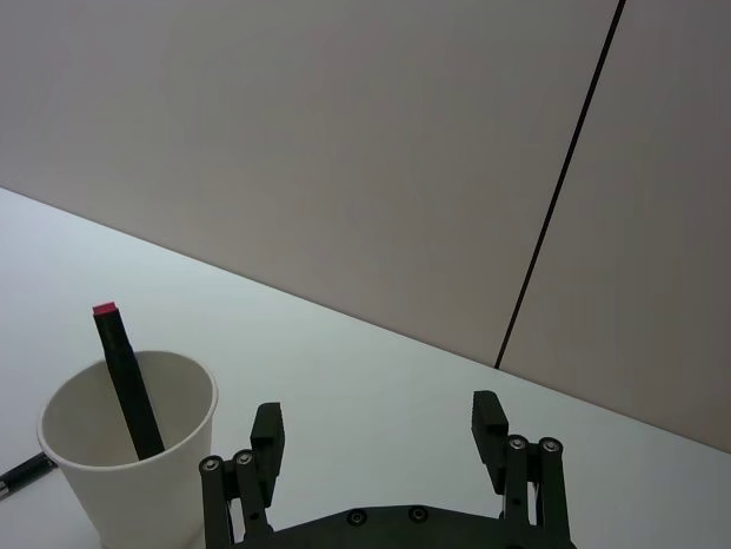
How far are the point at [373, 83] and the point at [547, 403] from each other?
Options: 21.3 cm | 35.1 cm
35.1 cm
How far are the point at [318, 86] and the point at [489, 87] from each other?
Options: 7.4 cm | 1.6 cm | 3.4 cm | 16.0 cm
16.0 cm
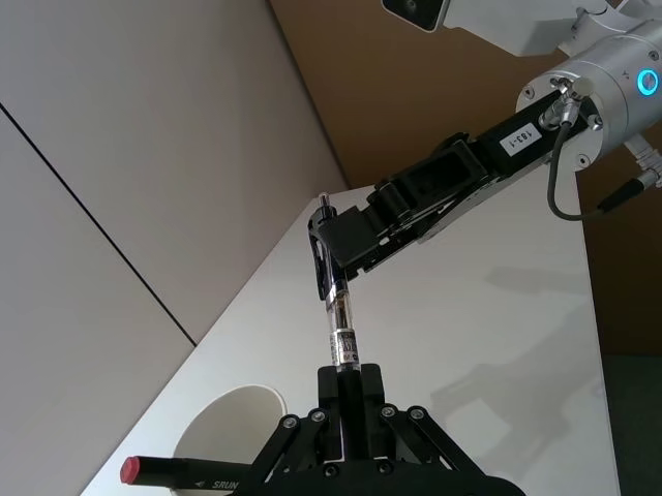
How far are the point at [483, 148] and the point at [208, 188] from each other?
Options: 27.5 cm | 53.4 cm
53.4 cm
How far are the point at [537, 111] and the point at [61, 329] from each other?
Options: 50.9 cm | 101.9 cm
50.9 cm
